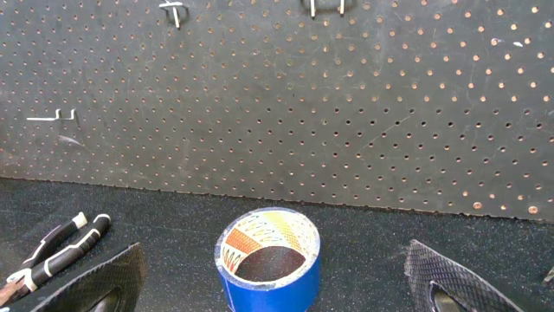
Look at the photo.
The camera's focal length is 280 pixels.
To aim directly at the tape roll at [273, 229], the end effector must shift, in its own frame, down.
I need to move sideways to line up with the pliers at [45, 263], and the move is 23.6 cm left.
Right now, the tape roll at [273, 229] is 18.7 cm from the gripper tips.
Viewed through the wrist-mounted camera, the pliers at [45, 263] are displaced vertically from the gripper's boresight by 15.5 cm down.
